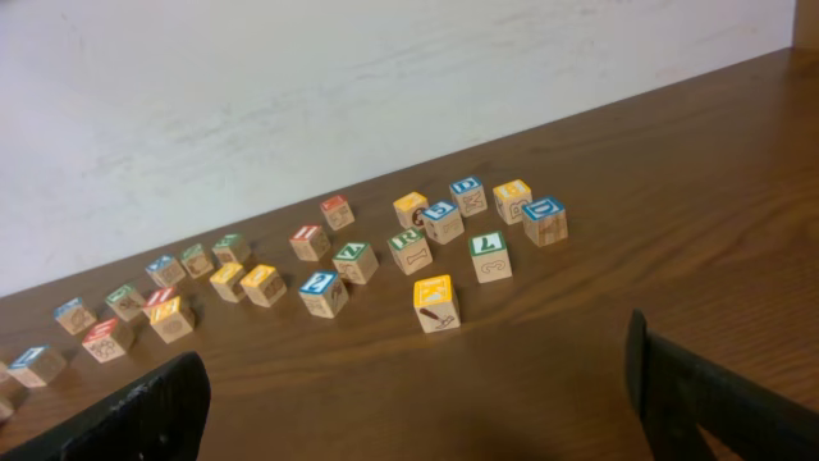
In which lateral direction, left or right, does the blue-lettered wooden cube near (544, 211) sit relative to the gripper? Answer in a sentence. For the blue-lettered wooden cube near (544, 211), it's right.
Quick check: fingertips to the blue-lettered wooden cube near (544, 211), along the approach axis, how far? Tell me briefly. 27.3 cm ahead.
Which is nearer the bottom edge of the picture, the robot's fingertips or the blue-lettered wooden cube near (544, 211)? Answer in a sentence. The robot's fingertips are nearer the bottom of the picture than the blue-lettered wooden cube near (544, 211).
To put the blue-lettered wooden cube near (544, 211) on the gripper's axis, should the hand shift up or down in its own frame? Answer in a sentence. You'd move down.
